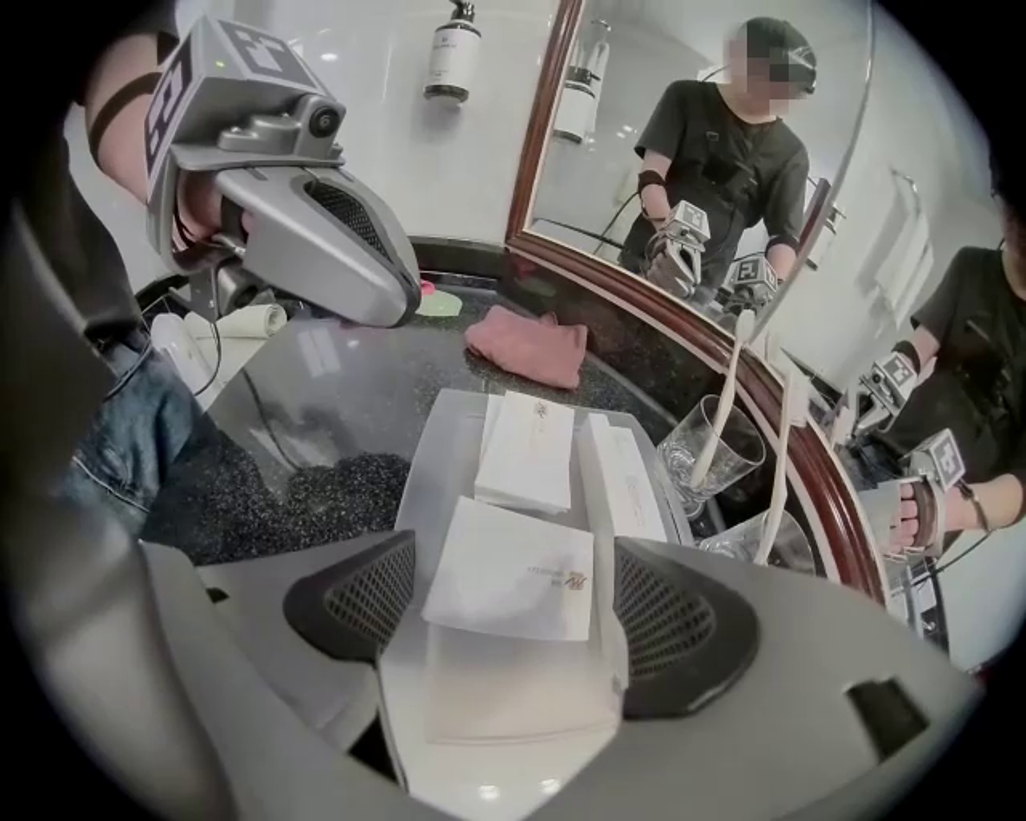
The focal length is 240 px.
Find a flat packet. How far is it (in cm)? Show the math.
Pixel: (529, 448)
Opposite edges: (481, 444), (570, 460)
Span in pixels = √((570 − 481)² + (460 − 444)²) = 90 px
Real span ≈ 5.5 cm
Distance = focal length × real span / span in pixels = 240 × 5.5 / 90 = 14.7 cm
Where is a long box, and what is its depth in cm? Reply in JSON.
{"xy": [619, 472], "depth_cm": 15.4}
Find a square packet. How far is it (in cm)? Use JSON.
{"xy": [517, 568], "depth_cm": 11.6}
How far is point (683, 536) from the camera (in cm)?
14.2
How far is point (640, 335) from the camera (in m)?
0.287
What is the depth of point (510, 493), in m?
0.130
